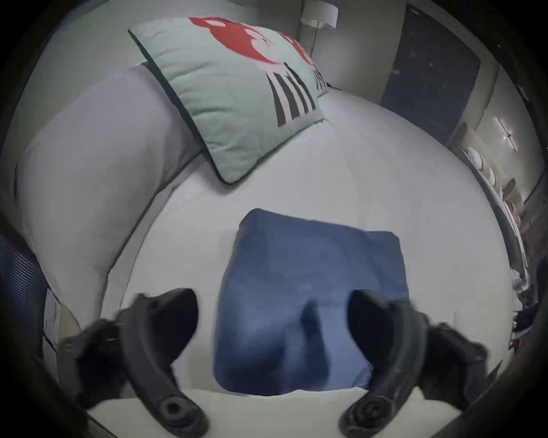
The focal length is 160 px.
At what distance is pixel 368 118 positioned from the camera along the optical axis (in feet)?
1.58

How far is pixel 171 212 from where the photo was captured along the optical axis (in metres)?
0.19

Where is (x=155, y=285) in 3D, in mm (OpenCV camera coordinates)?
(-130, 72, 137)

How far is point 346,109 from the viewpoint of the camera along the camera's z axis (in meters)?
0.49

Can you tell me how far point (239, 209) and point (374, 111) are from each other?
83.4 centimetres

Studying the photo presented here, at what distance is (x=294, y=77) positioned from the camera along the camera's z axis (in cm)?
22.4

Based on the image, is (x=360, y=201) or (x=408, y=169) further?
(x=408, y=169)

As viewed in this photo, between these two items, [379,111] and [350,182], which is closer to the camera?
[350,182]

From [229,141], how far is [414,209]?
13.13 inches

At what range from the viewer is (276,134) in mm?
224

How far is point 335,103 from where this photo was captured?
520 millimetres

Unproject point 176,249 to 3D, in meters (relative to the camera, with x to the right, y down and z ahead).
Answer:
(-0.113, 0.034, 0.164)

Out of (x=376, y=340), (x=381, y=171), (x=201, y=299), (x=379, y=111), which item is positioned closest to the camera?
(x=376, y=340)

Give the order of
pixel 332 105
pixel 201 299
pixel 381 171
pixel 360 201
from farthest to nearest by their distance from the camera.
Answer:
pixel 332 105 → pixel 381 171 → pixel 360 201 → pixel 201 299

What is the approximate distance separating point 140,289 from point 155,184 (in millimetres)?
142

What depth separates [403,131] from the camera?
495 millimetres

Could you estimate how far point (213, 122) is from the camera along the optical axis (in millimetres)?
166

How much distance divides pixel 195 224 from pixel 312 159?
21.4cm

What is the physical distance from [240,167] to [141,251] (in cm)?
16.7

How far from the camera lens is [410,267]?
17.1 centimetres

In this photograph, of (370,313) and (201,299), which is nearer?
(370,313)

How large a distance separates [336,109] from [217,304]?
0.65m

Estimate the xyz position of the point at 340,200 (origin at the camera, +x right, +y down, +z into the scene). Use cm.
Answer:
(9.6, -2.8, 22.3)
